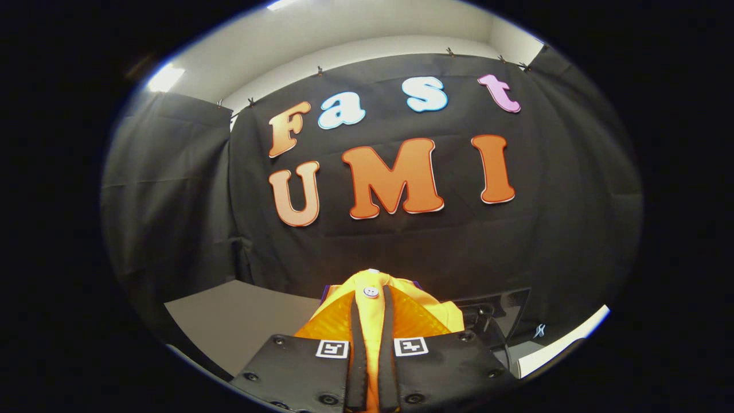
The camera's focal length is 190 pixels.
Work out how far point (453, 155) is from point (281, 155). (Unit: millimetres)

833 millimeters

How far away does point (397, 91) sit from the point where this was shot? (Unit: millimetres)

715 millimeters

What depth does the camera see point (497, 104) at? (Unit: millimetres)

598 millimeters

Compare point (288, 204) with point (453, 155): which one is closer to the camera?

point (453, 155)

Please tell me the depth of point (495, 129) as seen from the camera. (Unit: millimetres)

617 millimeters

Which lies at a shorter distance from the camera: point (281, 155) or point (486, 250)?

point (486, 250)

Report the point-to-point distance between point (288, 204) and point (495, 129). (Unit: millimetres)

1076 millimeters

